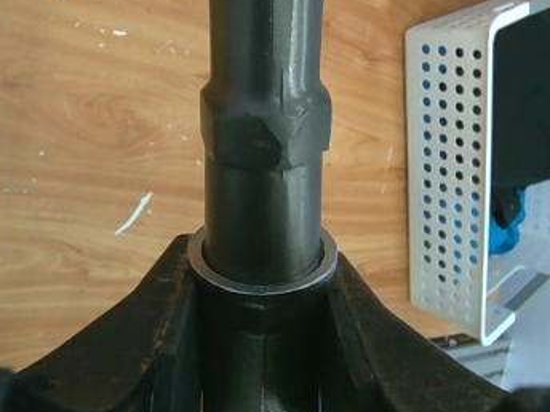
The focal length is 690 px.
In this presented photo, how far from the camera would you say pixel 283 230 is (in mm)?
114

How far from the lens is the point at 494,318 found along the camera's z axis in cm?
64.2

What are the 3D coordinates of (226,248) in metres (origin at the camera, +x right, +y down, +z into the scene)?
(-0.008, 0.007, 0.117)

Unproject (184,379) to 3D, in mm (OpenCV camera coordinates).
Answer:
(-13, 24, 97)

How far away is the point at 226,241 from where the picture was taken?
0.117 metres

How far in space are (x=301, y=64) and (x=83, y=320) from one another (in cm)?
33.4

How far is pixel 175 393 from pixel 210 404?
0.140 ft

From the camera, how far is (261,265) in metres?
0.117

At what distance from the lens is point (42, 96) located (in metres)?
0.353

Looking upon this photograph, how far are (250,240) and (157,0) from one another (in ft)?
1.005

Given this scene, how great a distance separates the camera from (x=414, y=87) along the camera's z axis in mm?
575

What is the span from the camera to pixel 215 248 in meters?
0.120

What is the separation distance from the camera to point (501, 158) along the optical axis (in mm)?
604

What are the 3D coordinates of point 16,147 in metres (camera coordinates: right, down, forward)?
(-0.132, -0.030, 0.349)

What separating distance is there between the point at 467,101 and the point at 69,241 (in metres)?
0.325

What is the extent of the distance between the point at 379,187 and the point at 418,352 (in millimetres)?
511

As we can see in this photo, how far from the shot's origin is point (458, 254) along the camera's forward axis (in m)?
0.604

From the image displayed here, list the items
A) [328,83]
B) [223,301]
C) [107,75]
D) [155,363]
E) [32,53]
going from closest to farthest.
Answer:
[155,363] → [223,301] → [32,53] → [107,75] → [328,83]

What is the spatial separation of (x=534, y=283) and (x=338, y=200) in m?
0.264

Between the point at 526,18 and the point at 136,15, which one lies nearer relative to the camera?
the point at 136,15

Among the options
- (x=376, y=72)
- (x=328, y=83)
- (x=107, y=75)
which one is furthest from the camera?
(x=376, y=72)

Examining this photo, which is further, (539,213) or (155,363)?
(539,213)

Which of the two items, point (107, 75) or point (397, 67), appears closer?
point (107, 75)
